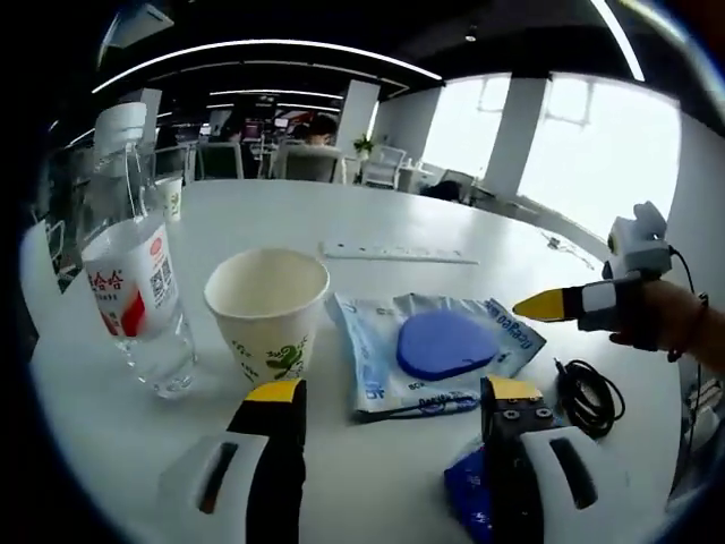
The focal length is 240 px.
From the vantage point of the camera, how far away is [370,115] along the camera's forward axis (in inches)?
176.78

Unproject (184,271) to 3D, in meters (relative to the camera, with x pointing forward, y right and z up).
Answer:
(0.216, -0.248, 0.009)

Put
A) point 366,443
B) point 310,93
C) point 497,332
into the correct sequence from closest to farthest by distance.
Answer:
point 366,443 < point 497,332 < point 310,93

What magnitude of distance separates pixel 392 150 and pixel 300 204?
2789 mm

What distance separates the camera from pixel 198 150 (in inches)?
51.53

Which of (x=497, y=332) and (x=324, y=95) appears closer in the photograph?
(x=497, y=332)

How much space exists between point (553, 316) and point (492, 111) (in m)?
3.63

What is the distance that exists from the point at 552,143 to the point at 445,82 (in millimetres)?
2636

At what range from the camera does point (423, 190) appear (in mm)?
2793

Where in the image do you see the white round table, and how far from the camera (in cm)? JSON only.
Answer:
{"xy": [339, 226], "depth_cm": 43.9}

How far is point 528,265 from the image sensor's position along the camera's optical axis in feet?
1.71

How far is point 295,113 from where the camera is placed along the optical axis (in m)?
4.39

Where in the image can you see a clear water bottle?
[134,272]

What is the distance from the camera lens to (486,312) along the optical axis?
0.27 m

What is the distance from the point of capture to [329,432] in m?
0.13

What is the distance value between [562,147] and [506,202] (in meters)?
0.98

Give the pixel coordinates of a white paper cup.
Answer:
[269,311]

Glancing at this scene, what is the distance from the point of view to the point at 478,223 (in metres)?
0.77

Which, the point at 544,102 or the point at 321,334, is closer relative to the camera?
the point at 321,334

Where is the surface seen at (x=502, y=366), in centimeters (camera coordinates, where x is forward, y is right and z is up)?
(19.8, 11.0, -8.3)
